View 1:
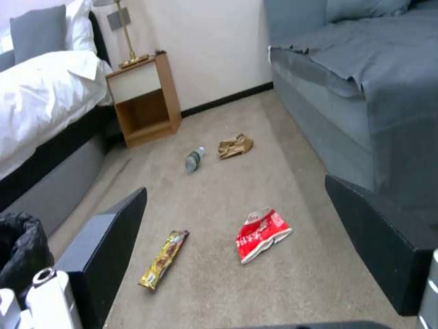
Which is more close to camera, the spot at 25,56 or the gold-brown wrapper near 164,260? The gold-brown wrapper near 164,260
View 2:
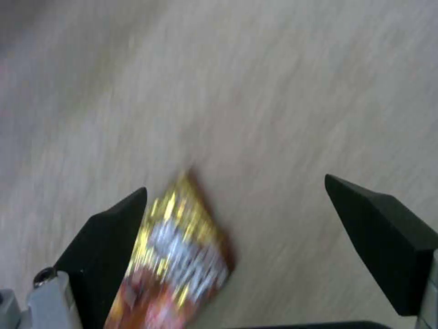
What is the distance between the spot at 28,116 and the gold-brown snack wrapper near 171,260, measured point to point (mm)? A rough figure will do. 230 mm
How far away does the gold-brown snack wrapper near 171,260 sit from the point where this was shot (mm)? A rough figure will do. 169 mm
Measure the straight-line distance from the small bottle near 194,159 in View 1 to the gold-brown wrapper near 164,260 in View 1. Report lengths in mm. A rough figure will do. 486 mm
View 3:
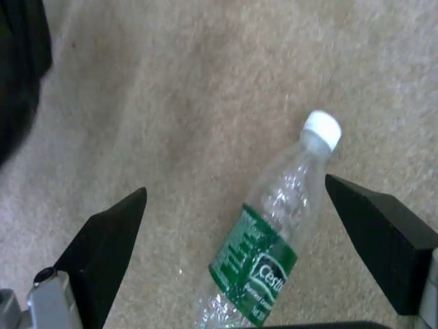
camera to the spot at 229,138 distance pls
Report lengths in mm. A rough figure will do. 254 mm
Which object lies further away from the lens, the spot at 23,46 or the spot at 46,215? The spot at 46,215
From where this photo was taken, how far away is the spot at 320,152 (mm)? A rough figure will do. 197 mm
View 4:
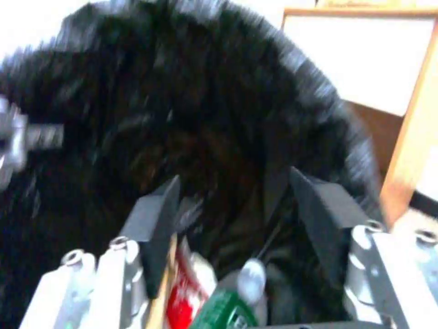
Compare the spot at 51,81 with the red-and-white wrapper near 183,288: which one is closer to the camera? The spot at 51,81
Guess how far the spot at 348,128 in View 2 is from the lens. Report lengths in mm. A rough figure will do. 190 mm
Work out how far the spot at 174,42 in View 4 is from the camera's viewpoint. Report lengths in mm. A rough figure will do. 195 mm
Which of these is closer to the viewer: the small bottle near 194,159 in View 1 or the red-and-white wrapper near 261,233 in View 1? The red-and-white wrapper
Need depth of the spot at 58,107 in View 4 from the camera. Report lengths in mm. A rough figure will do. 177 mm
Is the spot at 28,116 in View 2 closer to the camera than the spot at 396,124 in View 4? Yes
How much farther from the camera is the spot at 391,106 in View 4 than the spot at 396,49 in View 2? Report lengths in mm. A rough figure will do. 294 mm
